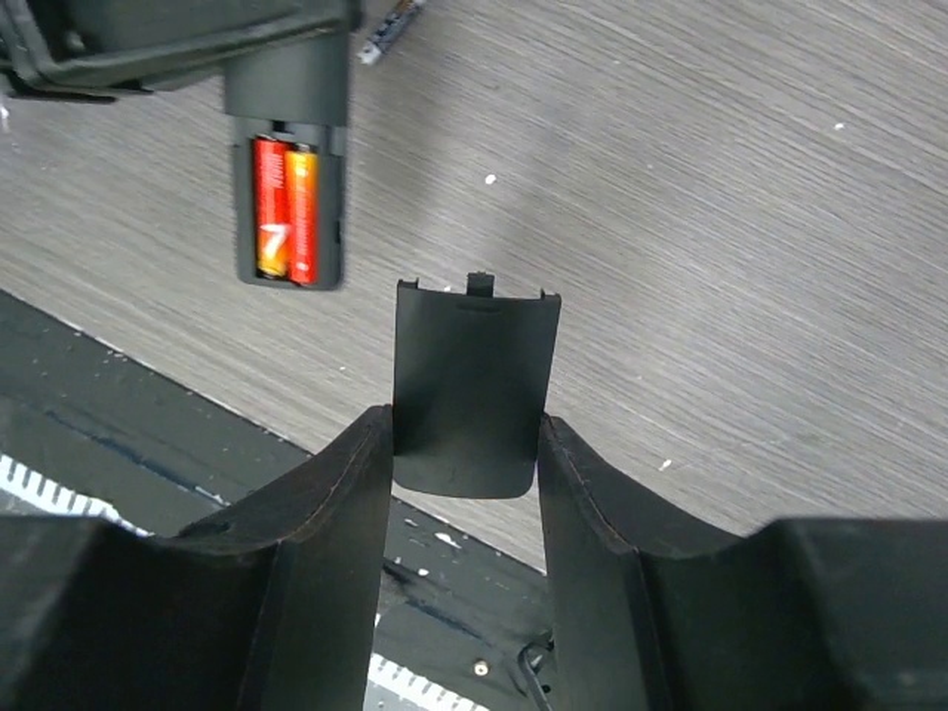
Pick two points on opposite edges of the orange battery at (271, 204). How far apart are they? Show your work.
Real size ≈ 4.4 cm
Opposite edges: (270, 139), (274, 277)
Size in the image = √((274 − 270)² + (277 − 139)²) = 138 px
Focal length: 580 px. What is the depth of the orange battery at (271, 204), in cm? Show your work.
Depth = focal length × real size ÷ size in the image = 580 × 4.4 ÷ 138 = 18.5 cm
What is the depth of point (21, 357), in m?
0.355
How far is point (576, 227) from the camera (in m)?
0.304
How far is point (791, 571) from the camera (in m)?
0.034
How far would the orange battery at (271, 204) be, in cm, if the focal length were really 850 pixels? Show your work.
Depth = focal length × real size ÷ size in the image = 850 × 4.4 ÷ 138 = 27.1 cm
